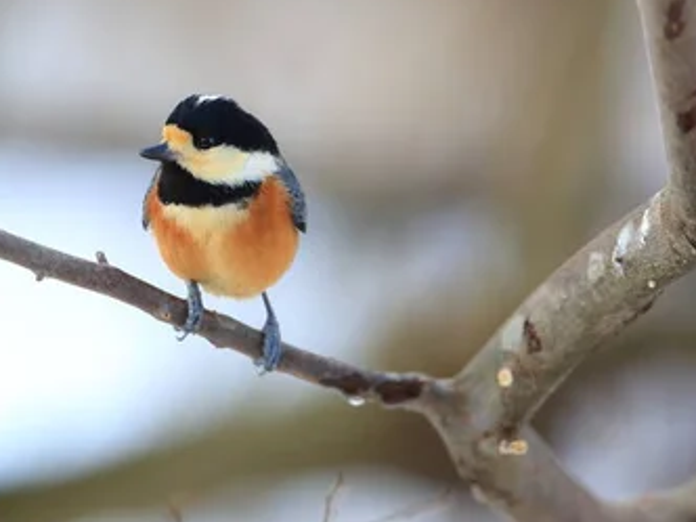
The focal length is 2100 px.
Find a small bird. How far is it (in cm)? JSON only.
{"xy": [223, 208], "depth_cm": 80.8}
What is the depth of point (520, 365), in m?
0.751
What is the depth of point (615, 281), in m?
0.696
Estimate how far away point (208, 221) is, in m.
0.808
